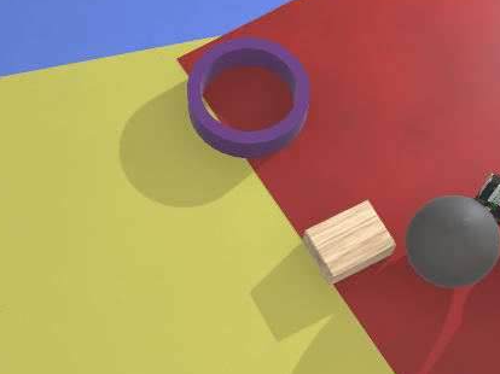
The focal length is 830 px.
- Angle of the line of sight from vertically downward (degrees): 26
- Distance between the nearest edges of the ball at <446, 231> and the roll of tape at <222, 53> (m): 0.115
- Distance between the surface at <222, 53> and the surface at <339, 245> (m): 0.185
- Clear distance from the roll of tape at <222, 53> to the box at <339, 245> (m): 0.076
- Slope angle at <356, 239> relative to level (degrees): 0
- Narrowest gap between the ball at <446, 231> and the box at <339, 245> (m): 0.006
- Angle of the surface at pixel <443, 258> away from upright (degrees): 39
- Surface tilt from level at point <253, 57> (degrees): 90
